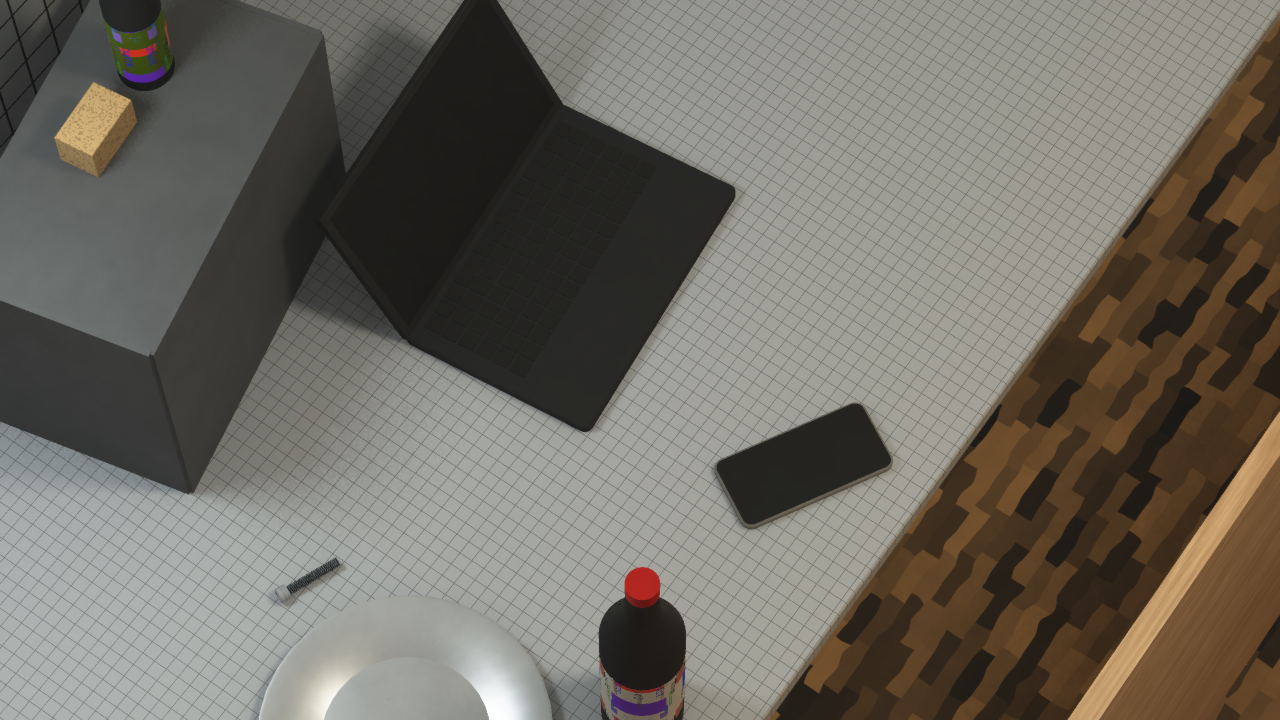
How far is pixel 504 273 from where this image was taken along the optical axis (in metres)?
3.324

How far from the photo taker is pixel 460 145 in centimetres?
329.9

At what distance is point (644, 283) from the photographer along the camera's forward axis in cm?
332.0

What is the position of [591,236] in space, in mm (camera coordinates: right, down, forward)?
(-47, -120, 3343)

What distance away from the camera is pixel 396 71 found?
344.0cm

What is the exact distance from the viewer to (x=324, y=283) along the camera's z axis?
3334mm

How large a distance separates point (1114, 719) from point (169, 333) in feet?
2.889

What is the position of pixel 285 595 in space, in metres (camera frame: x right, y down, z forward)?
(-0.328, 0.218, 3.175)

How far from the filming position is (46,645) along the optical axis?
3168 mm

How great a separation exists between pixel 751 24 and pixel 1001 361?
0.447m

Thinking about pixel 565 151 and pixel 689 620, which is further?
pixel 565 151

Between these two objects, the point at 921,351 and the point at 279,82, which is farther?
the point at 921,351

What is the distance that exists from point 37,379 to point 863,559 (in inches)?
30.77

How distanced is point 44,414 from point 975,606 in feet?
3.787

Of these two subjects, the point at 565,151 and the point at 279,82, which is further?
the point at 565,151

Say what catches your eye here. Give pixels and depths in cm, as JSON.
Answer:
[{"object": "bolt", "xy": [305, 580], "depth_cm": 318.5}, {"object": "laptop", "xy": [518, 224], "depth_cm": 334.8}]

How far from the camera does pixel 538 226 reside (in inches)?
131.78

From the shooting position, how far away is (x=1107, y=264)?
4035mm
